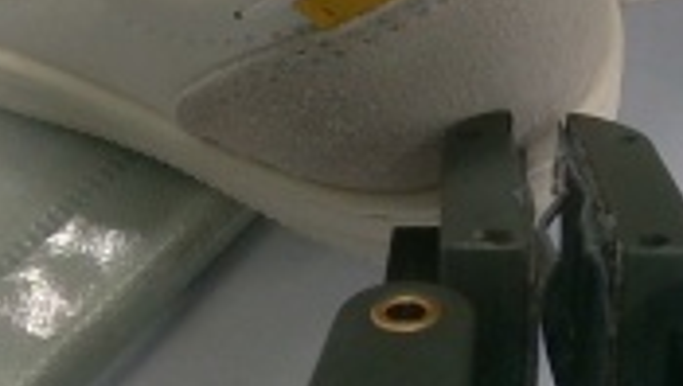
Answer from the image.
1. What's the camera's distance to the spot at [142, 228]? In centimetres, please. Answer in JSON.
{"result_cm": 15}
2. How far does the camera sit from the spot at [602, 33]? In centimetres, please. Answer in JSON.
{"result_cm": 11}
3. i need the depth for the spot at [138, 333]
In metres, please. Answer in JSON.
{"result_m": 0.15}
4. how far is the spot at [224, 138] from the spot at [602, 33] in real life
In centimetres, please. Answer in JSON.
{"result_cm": 5}
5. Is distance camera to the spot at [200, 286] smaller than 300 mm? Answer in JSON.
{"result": true}
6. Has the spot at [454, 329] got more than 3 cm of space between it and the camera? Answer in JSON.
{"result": true}
